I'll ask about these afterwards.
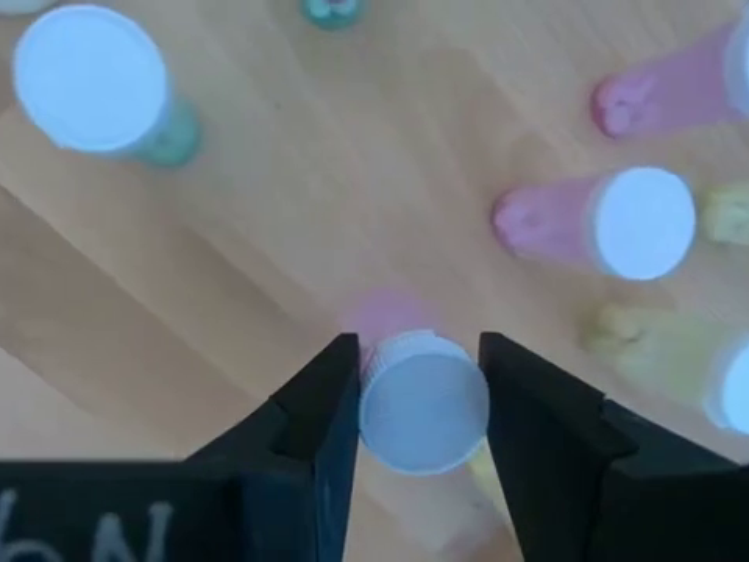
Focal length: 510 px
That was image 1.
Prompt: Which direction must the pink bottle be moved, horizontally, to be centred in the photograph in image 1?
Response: Left.

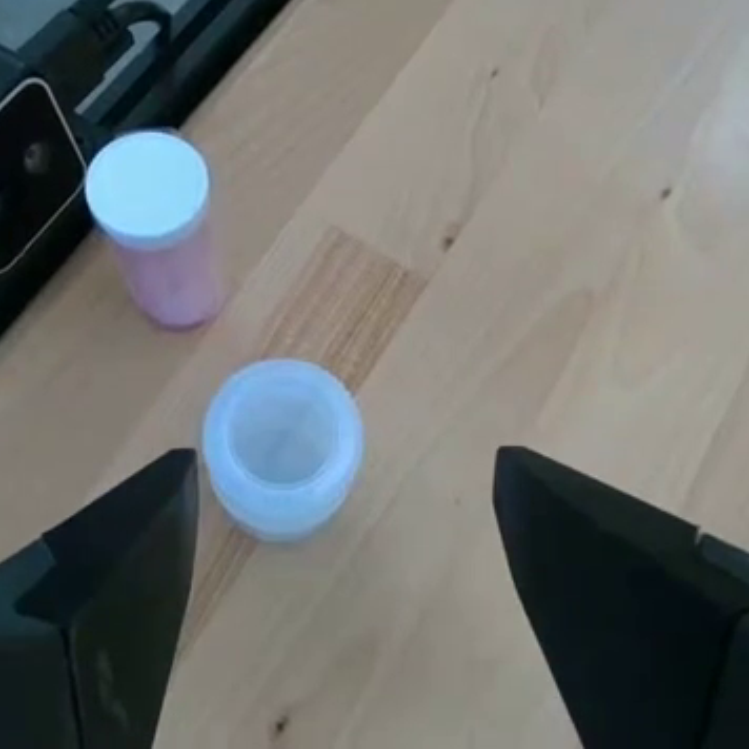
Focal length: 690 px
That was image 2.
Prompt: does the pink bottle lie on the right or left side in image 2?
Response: Left.

